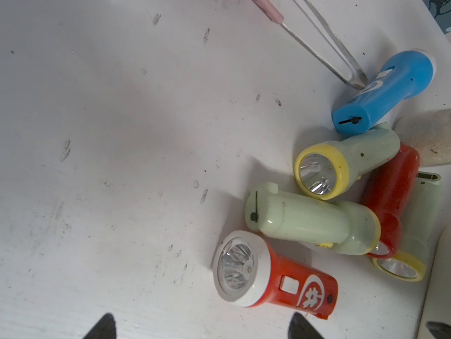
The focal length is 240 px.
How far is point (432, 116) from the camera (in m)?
0.263
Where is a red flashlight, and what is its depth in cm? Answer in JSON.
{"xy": [391, 181], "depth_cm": 24.5}
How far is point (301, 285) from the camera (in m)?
0.183
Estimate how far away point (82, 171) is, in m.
0.151
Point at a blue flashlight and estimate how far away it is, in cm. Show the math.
Pixel: (405, 75)
Edges: (334, 126), (432, 56)
Size in the image = √((432 − 334)² + (126 − 56)²) = 120 px
Real size ≈ 11.9 cm
Distance from the camera = focal length × real size / size in the image = 240 × 11.9 / 120 = 23.8 cm
